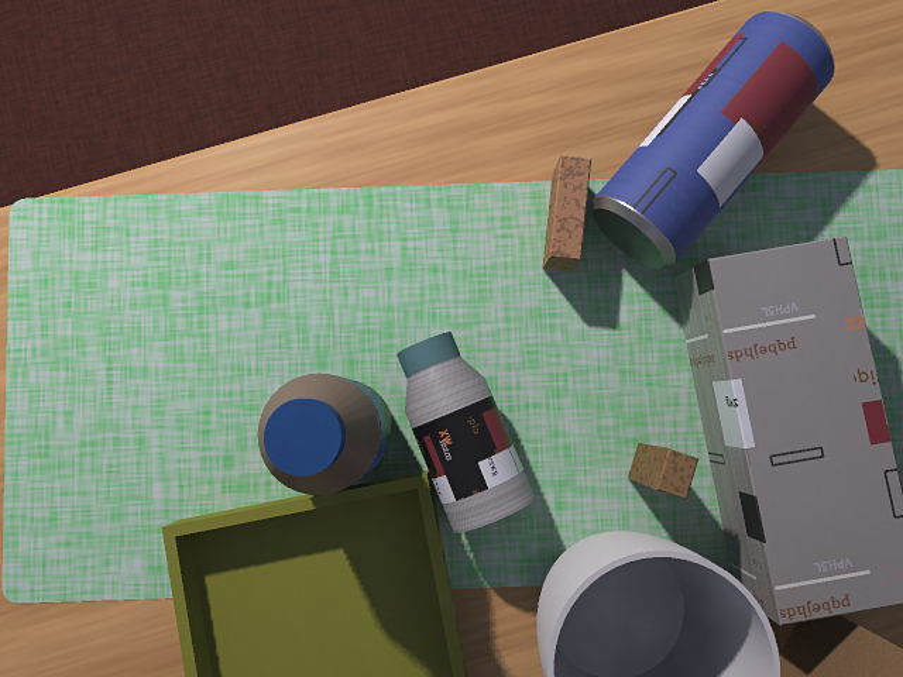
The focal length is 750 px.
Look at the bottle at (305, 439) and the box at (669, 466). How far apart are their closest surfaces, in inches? 5.0
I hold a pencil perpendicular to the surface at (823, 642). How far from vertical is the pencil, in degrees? 90
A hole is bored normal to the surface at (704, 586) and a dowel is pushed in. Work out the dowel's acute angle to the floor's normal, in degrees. 84
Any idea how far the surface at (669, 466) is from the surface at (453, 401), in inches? 4.1
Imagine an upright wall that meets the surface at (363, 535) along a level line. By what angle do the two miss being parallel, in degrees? 90
